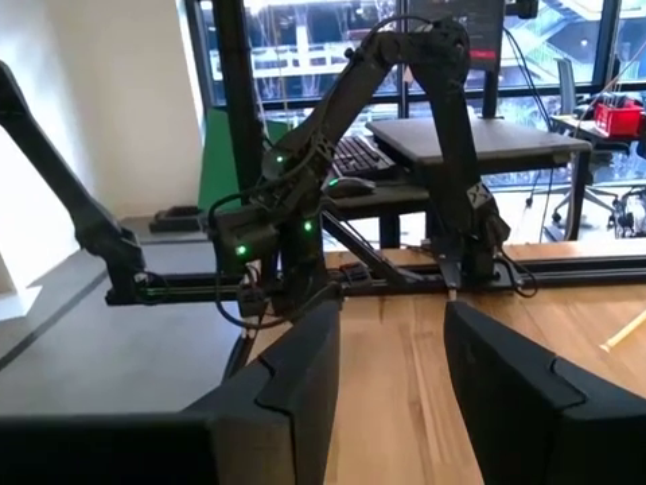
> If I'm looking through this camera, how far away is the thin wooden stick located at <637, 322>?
The camera is 0.59 metres from the thin wooden stick located at <637, 322>.
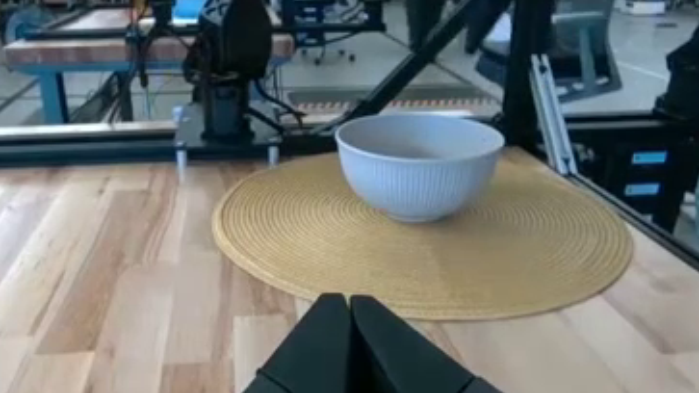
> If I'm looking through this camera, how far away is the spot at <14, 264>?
The camera is 0.50 metres from the spot at <14, 264>.
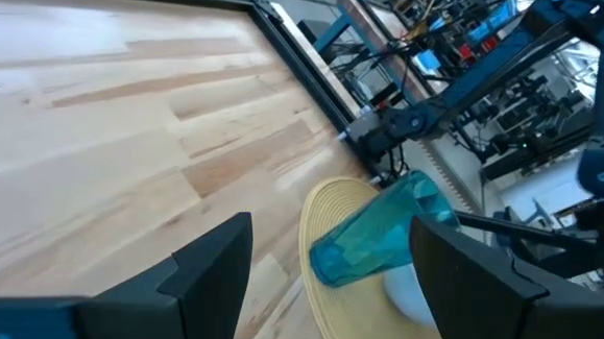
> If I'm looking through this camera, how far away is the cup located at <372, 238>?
The camera is 0.36 metres from the cup located at <372, 238>.
